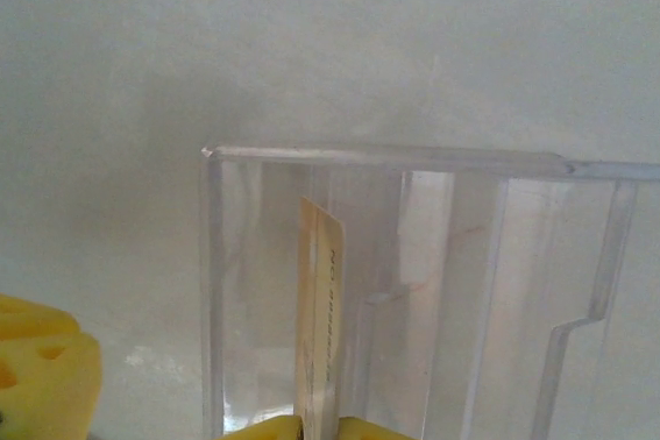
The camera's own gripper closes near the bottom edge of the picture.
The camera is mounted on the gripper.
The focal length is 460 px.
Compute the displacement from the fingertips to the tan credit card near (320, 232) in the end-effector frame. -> To get to the tan credit card near (320, 232): 0 millimetres to the right, 37 millimetres up and 22 millimetres forward.
